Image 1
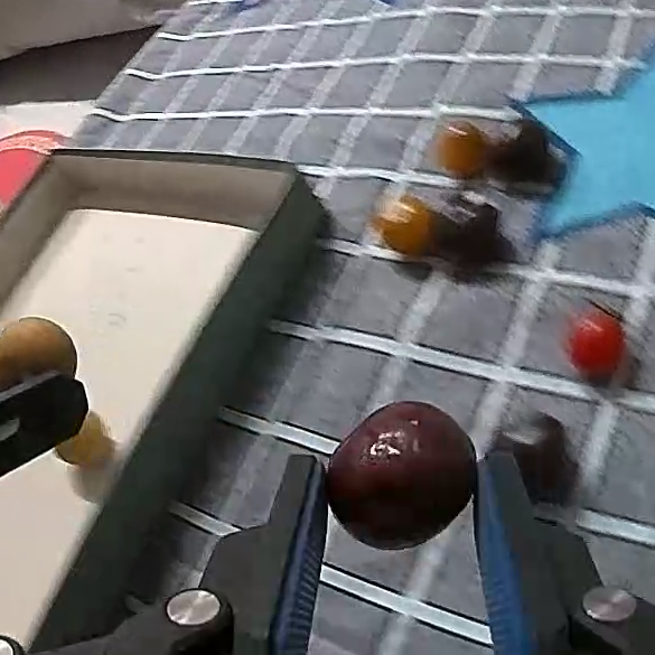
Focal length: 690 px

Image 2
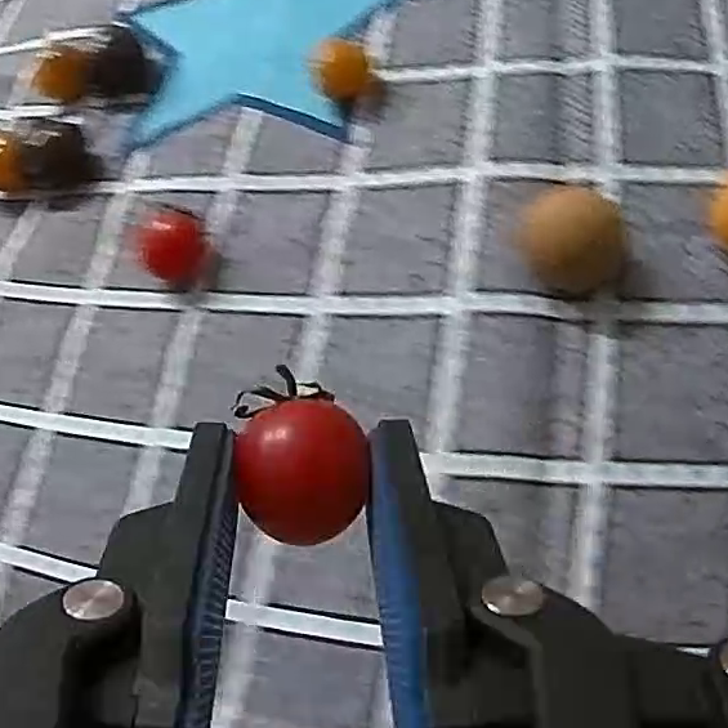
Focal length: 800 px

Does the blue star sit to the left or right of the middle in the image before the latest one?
Right
